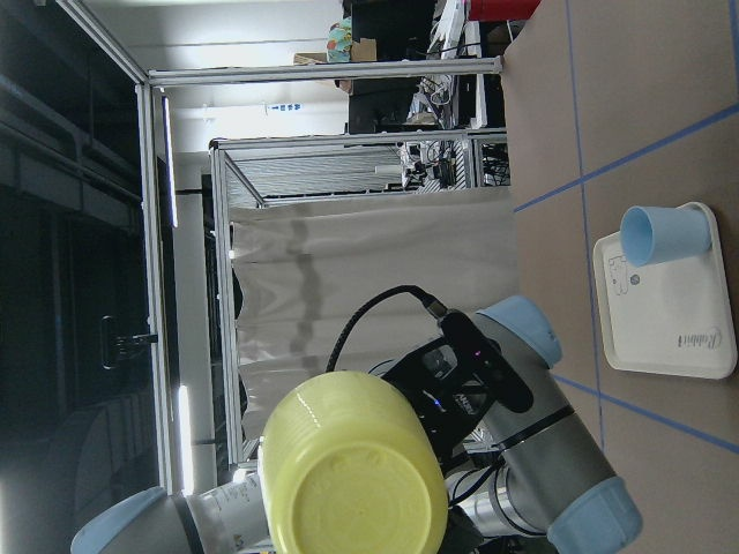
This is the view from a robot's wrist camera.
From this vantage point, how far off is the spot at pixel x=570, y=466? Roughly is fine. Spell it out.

Four hundred twenty-eight millimetres.

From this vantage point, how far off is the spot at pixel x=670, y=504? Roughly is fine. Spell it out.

Seven hundred seventy-nine millimetres.

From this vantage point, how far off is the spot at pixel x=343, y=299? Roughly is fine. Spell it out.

One thousand nine hundred fifty-two millimetres.

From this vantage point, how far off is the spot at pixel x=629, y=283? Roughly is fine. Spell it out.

Eight hundred forty-six millimetres.

